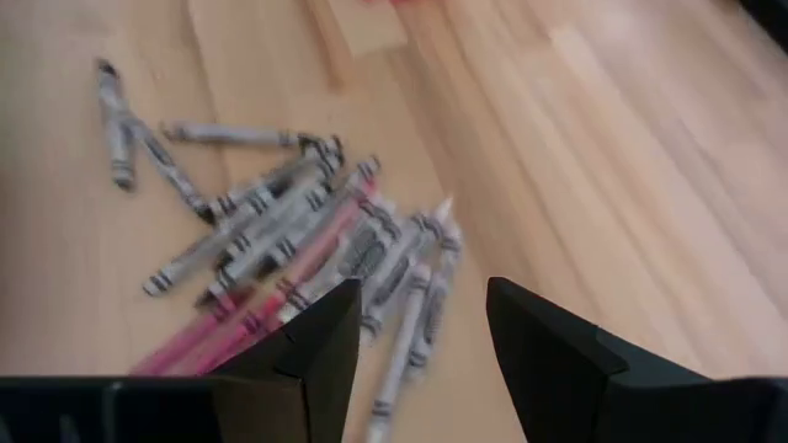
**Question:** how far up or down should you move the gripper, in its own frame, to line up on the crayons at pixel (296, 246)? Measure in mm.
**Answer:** 28 mm down

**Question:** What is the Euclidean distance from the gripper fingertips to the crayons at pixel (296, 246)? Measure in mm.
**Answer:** 114 mm

